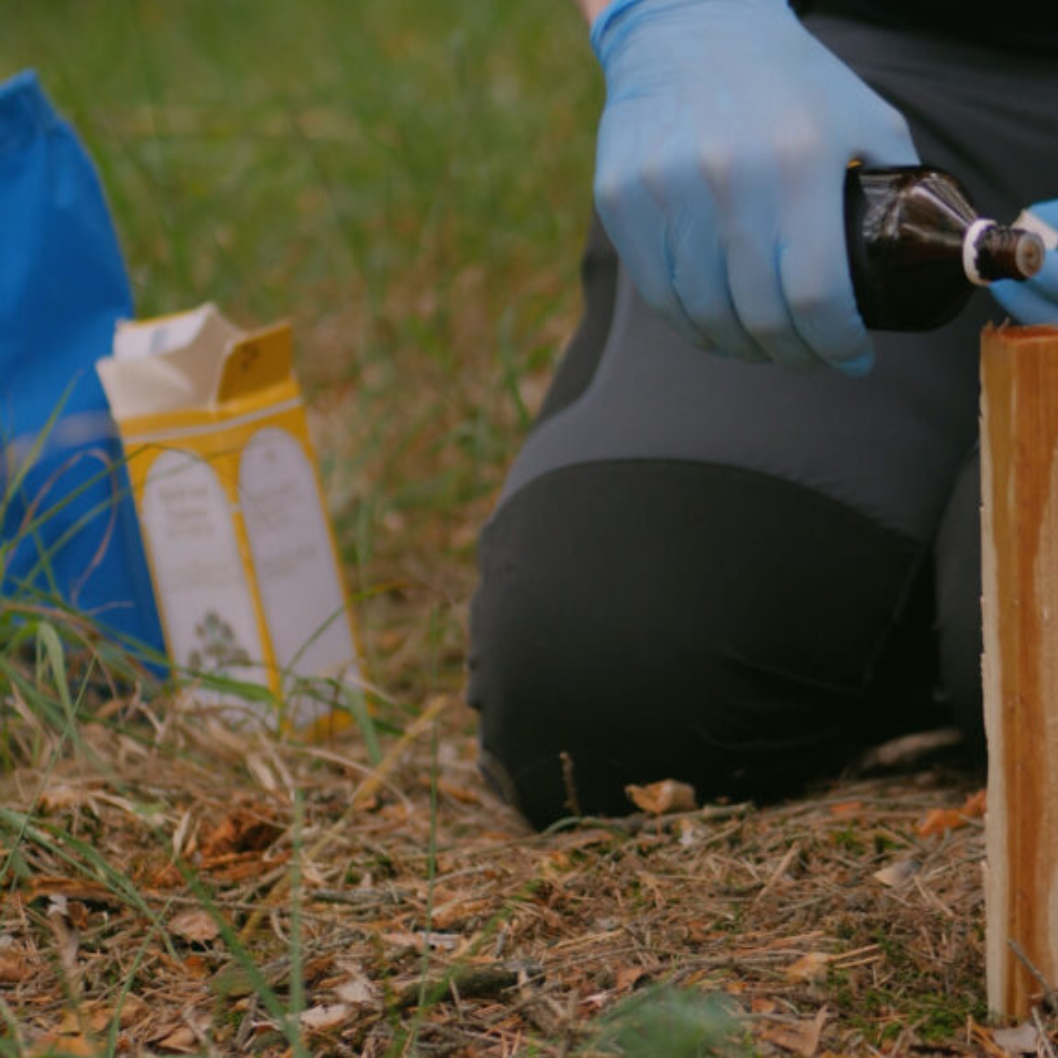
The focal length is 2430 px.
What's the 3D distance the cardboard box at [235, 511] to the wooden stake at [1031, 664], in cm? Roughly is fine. 54 centimetres
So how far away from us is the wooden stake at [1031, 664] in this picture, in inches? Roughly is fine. 36 inches
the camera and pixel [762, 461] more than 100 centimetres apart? yep
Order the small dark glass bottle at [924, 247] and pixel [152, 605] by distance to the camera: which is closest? the small dark glass bottle at [924, 247]
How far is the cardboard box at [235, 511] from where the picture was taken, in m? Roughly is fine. 1.32 metres
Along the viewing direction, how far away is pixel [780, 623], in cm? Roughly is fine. 123 centimetres
